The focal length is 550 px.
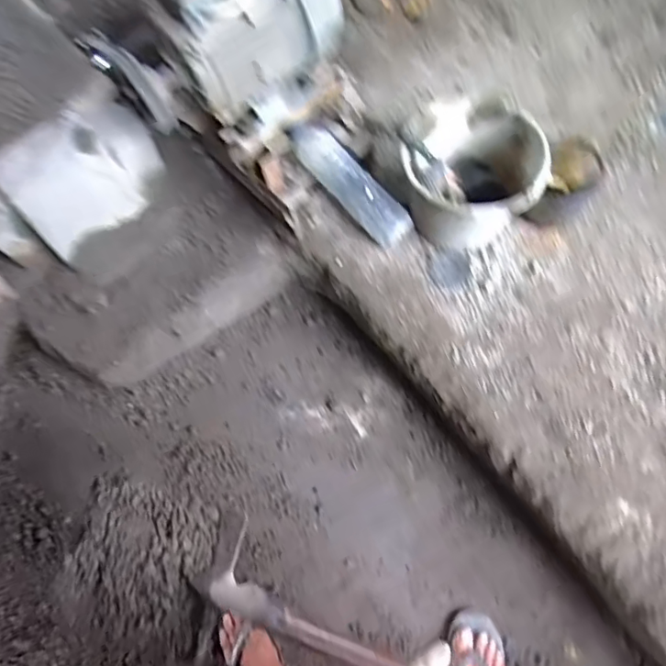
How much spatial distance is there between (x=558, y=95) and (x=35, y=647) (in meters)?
1.562

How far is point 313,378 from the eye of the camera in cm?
121.9

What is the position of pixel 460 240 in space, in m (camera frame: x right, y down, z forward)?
(0.261, -0.188, 1.114)

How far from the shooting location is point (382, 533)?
3.571 feet

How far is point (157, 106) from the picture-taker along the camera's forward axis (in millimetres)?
882

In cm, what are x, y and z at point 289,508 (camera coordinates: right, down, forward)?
(-9.1, 36.5, 113.4)

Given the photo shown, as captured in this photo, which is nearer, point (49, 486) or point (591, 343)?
point (591, 343)

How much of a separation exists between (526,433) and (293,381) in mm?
505

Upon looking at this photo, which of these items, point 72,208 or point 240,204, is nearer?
point 72,208

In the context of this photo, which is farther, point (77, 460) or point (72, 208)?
point (77, 460)

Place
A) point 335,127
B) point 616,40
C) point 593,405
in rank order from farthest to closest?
point 616,40 → point 335,127 → point 593,405

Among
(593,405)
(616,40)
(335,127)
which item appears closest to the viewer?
(593,405)

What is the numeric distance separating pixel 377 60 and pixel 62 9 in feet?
2.686

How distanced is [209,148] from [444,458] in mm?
830

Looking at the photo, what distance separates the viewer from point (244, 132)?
3.225ft

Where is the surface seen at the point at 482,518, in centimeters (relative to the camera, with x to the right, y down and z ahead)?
(30.3, 37.5, 110.1)

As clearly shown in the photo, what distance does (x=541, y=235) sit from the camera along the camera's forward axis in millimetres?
1113

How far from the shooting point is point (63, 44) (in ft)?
3.140

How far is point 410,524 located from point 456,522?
9.3cm

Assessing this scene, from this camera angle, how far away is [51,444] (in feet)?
3.889

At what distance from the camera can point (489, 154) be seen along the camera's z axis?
1082mm

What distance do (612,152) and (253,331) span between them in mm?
883

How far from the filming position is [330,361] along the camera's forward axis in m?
1.228
